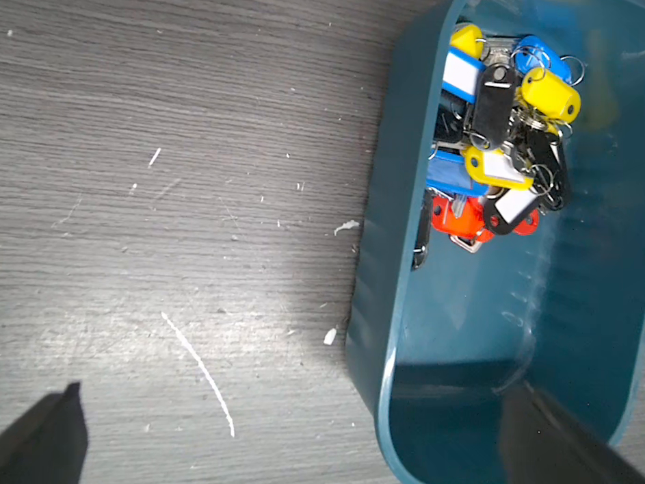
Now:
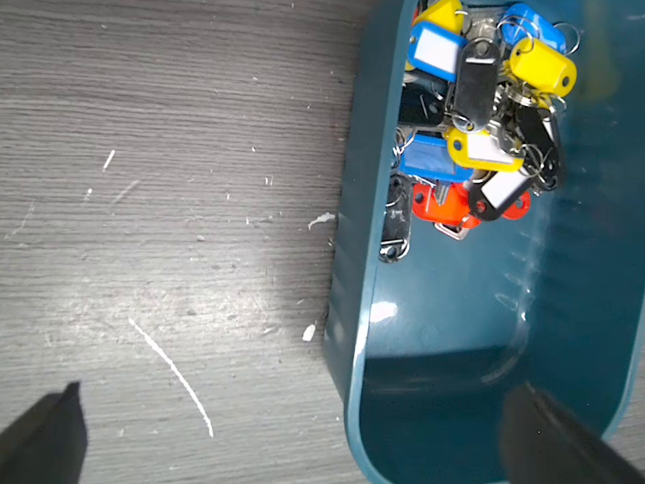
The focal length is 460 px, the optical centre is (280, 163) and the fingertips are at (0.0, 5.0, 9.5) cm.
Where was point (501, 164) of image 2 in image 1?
[514, 182]
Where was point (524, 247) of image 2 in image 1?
[530, 264]
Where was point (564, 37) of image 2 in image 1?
[570, 69]
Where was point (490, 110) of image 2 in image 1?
[504, 131]
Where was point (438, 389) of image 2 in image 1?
[453, 396]
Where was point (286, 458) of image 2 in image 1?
[303, 462]
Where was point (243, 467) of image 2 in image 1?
[261, 469]
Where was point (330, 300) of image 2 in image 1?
[354, 305]
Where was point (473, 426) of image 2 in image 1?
[487, 434]
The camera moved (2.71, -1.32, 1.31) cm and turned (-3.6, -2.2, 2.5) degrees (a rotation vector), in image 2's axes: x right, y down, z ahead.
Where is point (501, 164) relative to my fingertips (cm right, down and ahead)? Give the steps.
Same point in image 1: (514, 182)
Lens distortion: small
Corrected for the turn = (514, 182) rotated by (3.6, 2.2, -2.5) degrees = (537, 142)
Disparity in x = 537 - 501 = 36 px
Pixels from centre = 537 - 280 = 257 px
Depth = (focal length * move right - pixels from centre * move ahead) / disparity = (460 * 2.71 - 257 * 1.31) / 36 = (1246.6 - 336.67) / 36 = 909.93 / 36 = 25.3 cm
Right of the camera = (x - centre x) * depth / focal length = (501 - 280) * 25.3 / 460 = 12.2 cm
Down from the camera = (y - centre y) * depth / focal length = (164 - 163) * 25.3 / 460 = 0.1 cm
Offset = (right, down, depth) - fingertips = (12.2, 0.1, 25.3) - (0.0, 5.0, 9.5) = (12.2, -4.9, 15.8) cm
If I closed now, would that point be between the fingertips? no
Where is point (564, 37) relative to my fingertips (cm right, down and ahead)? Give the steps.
Same point in image 1: (570, 69)
Lens distortion: small
Corrected for the turn = (570, 69) rotated by (3.6, 2.2, -2.5) degrees = (595, 22)
Disparity in x = 595 - 564 = 31 px
Pixels from centre = 595 - 280 = 315 px
Depth = (focal length * move right - pixels from centre * move ahead) / disparity = (460 * 2.71 - 315 * 1.31) / 31 = (1246.6 - 412.65) / 31 = 833.95 / 31 = 26.9 cm
Right of the camera: about 16.6 cm
Down from the camera: about -6.9 cm
Offset = (right, down, depth) - fingertips = (16.6, -6.9, 26.9) - (0.0, 5.0, 9.5) = (16.6, -11.9, 17.4) cm
If I closed now, would that point be between the fingertips? no
